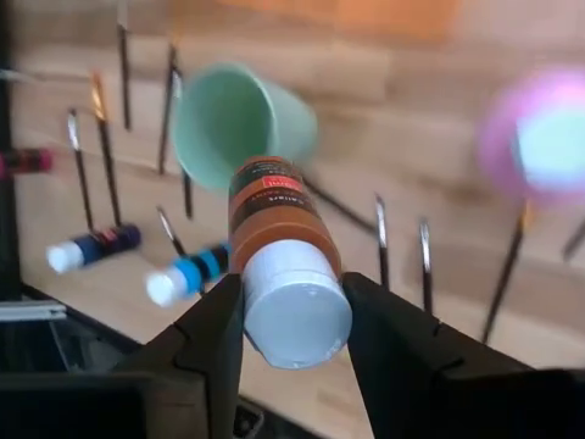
**Question:** Estimate depth: the small brown paint bottle seen at (x=283, y=238). (Unit: cm) Use a full sentence.
**Answer:** The small brown paint bottle seen at (x=283, y=238) is at a depth of 13.0 centimeters.

**Question:** Please report the distance between the lens and the spot at (x=301, y=320). (Unit: cm) Use a full sentence.
**Answer:** The spot at (x=301, y=320) has a depth from the camera of 10.0 centimeters.

**Question:** Say the depth of the spot at (x=240, y=333). (Unit: cm) Use a full sentence.
**Answer:** The z-distance from the camera to the spot at (x=240, y=333) is 8.9 centimeters.

**Question:** So how far is the small brown paint bottle seen at (x=283, y=238) from the spot at (x=55, y=48) (cm)? Use a full sentence.
**Answer:** The vector from the small brown paint bottle seen at (x=283, y=238) to the spot at (x=55, y=48) has a length of 47.9 centimeters.

**Question:** What's the camera's distance to the spot at (x=250, y=74) (cm)? Use a full sentence.
**Answer:** The depth of the spot at (x=250, y=74) is 23.7 centimeters.

**Question:** Which is the more distant of the spot at (x=334, y=37) and the spot at (x=55, y=48)? Use a full sentence.
**Answer:** From the camera's viewpoint, the farther of the spot at (x=334, y=37) and the spot at (x=55, y=48) is the spot at (x=55, y=48).

**Question:** What's the camera-distance offset of the spot at (x=139, y=281) beyond the spot at (x=402, y=199) (cm)? Use a full sentence.
**Answer:** Along the depth axis, the spot at (x=139, y=281) lies beyond the spot at (x=402, y=199) by 15.0 centimeters.

**Question:** Let me check the distance from the spot at (x=240, y=333) to the spot at (x=334, y=37). (Unit: cm) Use a full sentence.
**Answer:** Measured in 3D, the distance from the spot at (x=240, y=333) to the spot at (x=334, y=37) is 28.9 centimeters.

